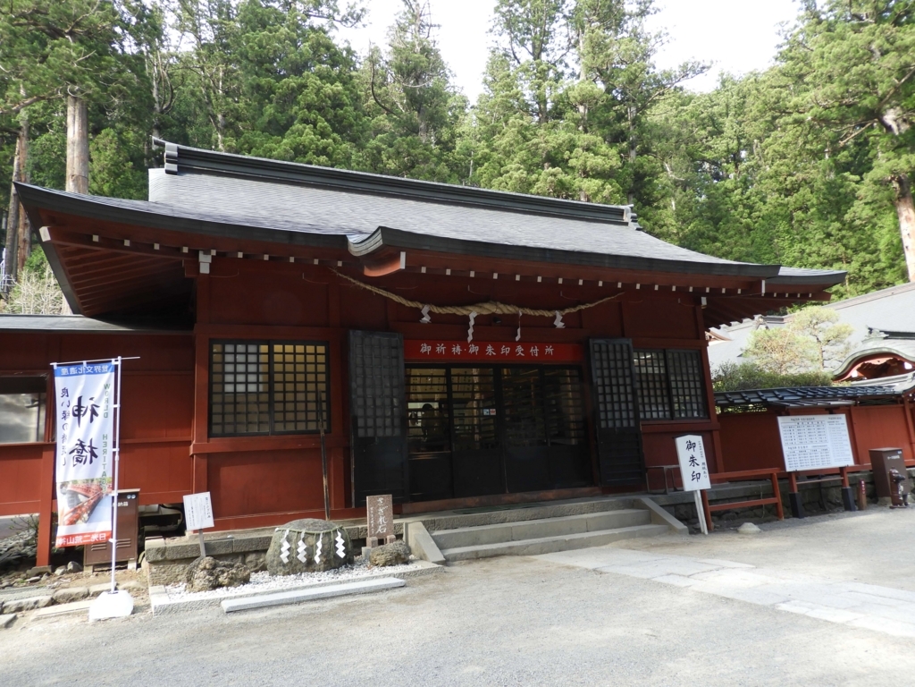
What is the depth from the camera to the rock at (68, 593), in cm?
617.6
